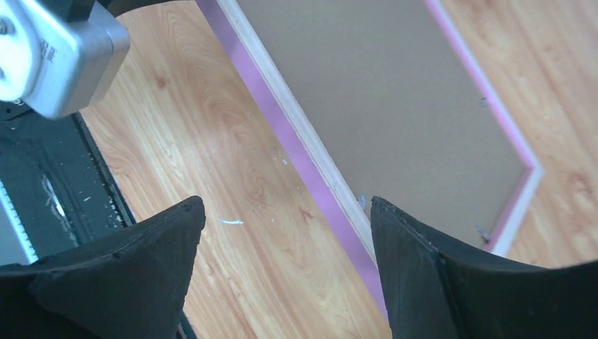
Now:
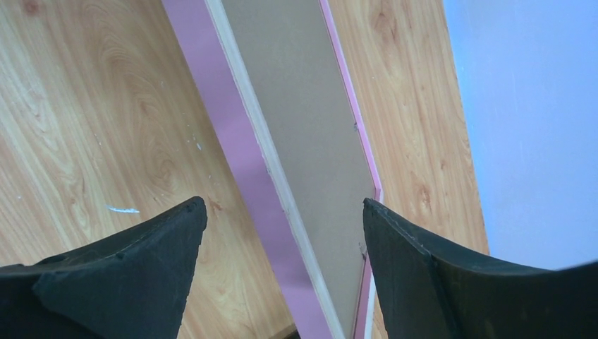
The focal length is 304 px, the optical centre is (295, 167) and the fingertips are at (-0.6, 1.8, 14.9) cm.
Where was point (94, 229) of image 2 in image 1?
[212, 237]
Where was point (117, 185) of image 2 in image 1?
[225, 202]
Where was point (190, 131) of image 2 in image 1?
[276, 149]
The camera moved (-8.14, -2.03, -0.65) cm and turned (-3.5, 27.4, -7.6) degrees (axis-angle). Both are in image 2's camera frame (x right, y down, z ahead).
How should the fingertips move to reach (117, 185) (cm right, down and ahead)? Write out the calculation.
Same point in image 1: (225, 202)
Lens distortion: small
Without the rotation = (225, 202) rotated by (3.5, -27.4, 7.6) degrees = (34, 166)
Shift in x = 34 - 117 = -83 px
Pixels from centre = 34 - 295 = -261 px
Depth = (focal length * move right - pixels from centre * move ahead) / shift = (304 * (-8.14) - (-261) * (-0.65)) / (-83) = (-2474.56 - 169.65) / (-83) = -2644.21 / (-83) = 31.9 cm
Right of the camera: about -19.0 cm
Down from the camera: about 1.9 cm
From the fingertips = (right, down, depth) - fingertips = (-19.0, 1.9, 31.9) - (-0.6, 1.8, 14.9) = (-18.4, 0.1, 17.0) cm
Between the fingers? no
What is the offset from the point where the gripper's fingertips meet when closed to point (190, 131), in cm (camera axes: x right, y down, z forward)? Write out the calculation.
Same point in image 1: (276, 149)
Lens distortion: small
Without the rotation = (276, 149) rotated by (3.5, -27.4, 7.6) degrees = (117, 112)
Shift in x = 117 - 190 = -73 px
Pixels from centre = 117 - 295 = -178 px
Depth = (focal length * move right - pixels from centre * move ahead) / shift = (304 * (-8.14) - (-178) * (-0.65)) / (-73) = (-2474.56 - 115.7) / (-73) = -2590.26 / (-73) = 35.5 cm
Right of the camera: about -12.4 cm
Down from the camera: about -4.3 cm
From the fingertips = (right, down, depth) - fingertips = (-12.4, -4.3, 35.5) - (-0.6, 1.8, 14.9) = (-11.8, -6.1, 20.6) cm
Between the fingers? no
